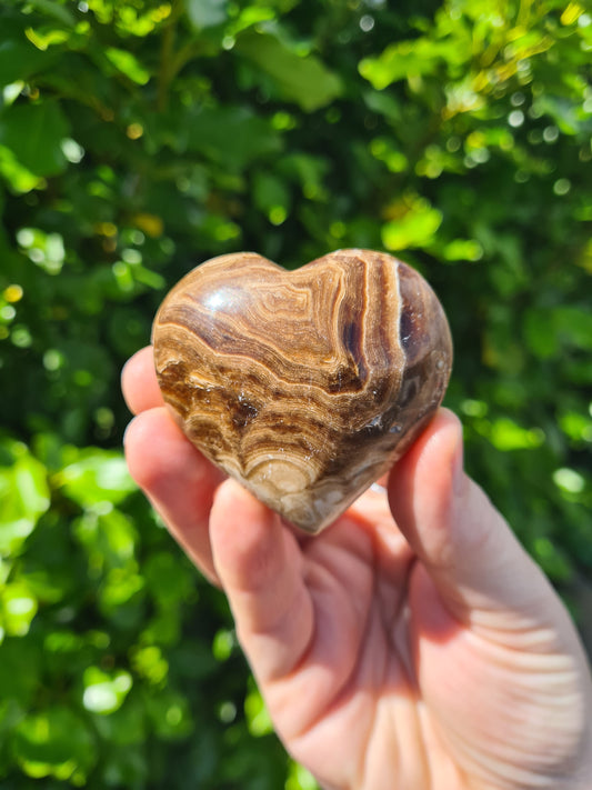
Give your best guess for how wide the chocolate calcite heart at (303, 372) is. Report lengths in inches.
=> About 2.6 inches
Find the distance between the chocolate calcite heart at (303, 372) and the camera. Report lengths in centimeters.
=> About 20.2 centimeters
